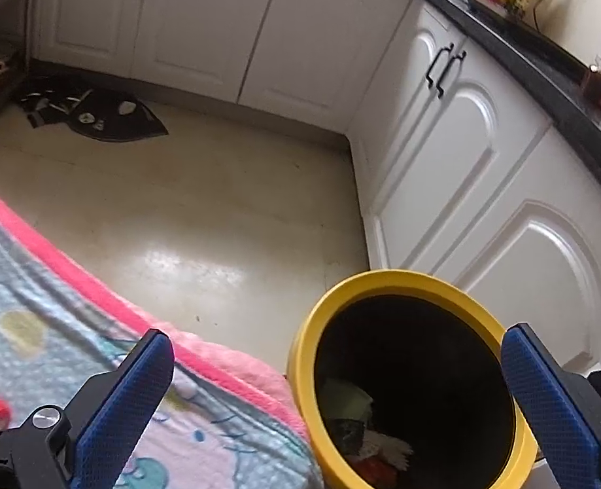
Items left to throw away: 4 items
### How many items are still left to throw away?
4 items

### In this picture, how far from the camera is the point at (489, 68)? Roughly is fine.
~656mm

### Of the point at (493, 351) and the yellow-rimmed trash bin located at (297, 365), which one is farther from the camera?
The point at (493, 351)

### Report the point-to-point distance between the point at (495, 106) and the yellow-rimmed trash bin located at (297, 365). Roughly is fine.
~578mm

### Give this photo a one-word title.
Kitchen

### I'm checking: the point at (230, 407) further than 350mm from the camera? Reply YES or NO.
NO

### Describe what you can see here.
A bin with a yellow rim and some rubbish inside stands near white cabinets with a dark countertop, with a colorful pink-edged cloth beside it and a dark mat on the shiny floor.

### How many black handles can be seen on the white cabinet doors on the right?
There are two black handles.

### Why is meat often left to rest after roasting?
Resting lets the juices settle back through the meat so it stays moist when sliced.

